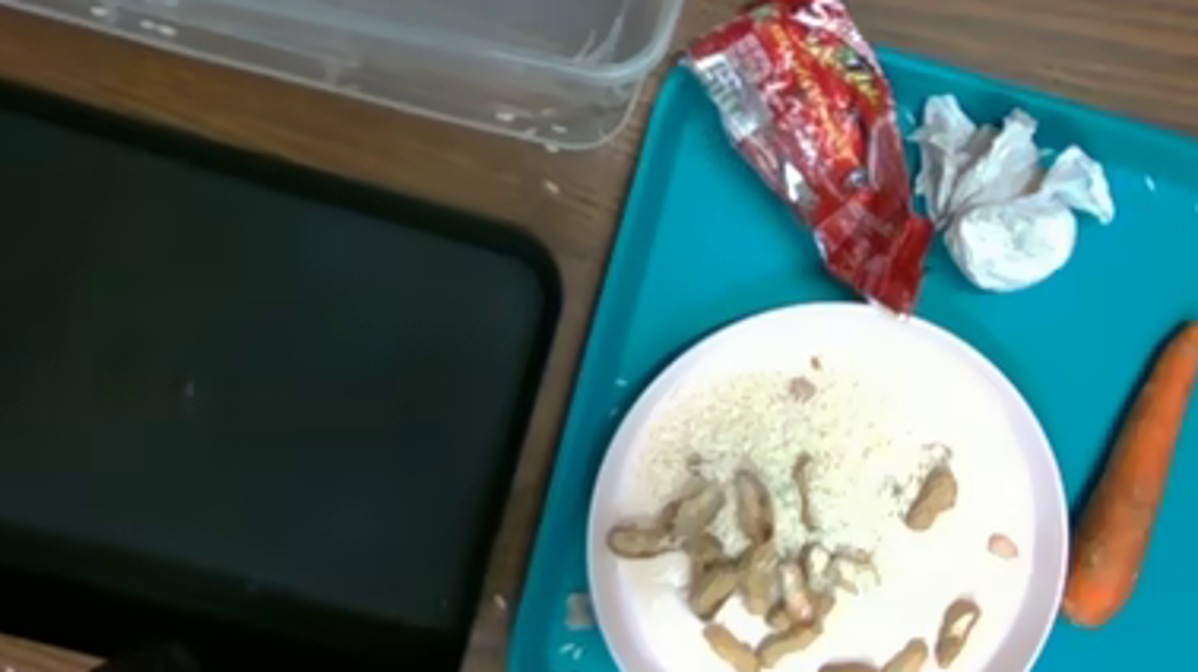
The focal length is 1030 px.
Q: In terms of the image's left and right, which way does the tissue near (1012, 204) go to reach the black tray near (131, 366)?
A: left
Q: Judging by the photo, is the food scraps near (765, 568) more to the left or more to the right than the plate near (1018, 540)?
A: left
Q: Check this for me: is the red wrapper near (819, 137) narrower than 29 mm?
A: no
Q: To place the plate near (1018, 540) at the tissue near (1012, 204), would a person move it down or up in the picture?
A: up
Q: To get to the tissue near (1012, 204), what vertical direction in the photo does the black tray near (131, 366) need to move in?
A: up
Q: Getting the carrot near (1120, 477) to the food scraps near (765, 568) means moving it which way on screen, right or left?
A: left
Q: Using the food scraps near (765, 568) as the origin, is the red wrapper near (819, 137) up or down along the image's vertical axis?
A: up
